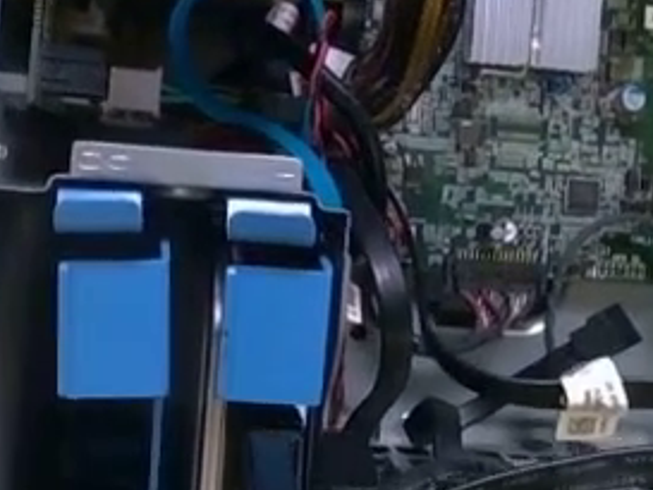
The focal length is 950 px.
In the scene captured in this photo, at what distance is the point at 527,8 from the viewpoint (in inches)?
12.40

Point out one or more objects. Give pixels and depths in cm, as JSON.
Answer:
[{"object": "disk", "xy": [276, 316], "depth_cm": 18.2}]

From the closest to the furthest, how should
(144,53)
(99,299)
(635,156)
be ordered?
(99,299), (144,53), (635,156)

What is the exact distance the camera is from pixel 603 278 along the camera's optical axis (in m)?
0.338

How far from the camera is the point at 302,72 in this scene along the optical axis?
23.5 centimetres

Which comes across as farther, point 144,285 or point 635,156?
point 635,156

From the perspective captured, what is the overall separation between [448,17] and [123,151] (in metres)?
0.111

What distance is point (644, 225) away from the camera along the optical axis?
338mm

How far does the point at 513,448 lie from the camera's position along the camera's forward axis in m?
0.324

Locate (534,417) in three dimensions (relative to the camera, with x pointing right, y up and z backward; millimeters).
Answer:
(69, -57, -328)

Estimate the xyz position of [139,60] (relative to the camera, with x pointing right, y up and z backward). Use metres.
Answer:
(-0.047, 0.047, -0.234)

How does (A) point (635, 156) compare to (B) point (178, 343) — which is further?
(A) point (635, 156)

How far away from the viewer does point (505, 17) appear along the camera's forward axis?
31.5cm

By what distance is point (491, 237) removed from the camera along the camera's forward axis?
32.0cm

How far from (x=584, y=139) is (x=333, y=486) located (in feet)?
0.726

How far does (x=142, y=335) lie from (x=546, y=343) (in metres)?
0.177

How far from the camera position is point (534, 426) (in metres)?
0.328

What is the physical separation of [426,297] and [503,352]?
3.5cm
